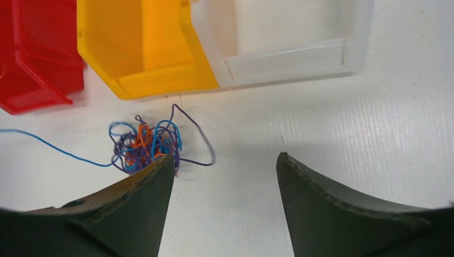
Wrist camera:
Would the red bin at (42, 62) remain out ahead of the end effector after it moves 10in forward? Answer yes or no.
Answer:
no
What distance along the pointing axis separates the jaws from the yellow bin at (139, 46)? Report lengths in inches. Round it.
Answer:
7in
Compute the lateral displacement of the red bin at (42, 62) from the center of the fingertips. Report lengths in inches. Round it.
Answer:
left: 8in
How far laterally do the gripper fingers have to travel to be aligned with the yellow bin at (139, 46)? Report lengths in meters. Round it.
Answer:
left: 0.11m
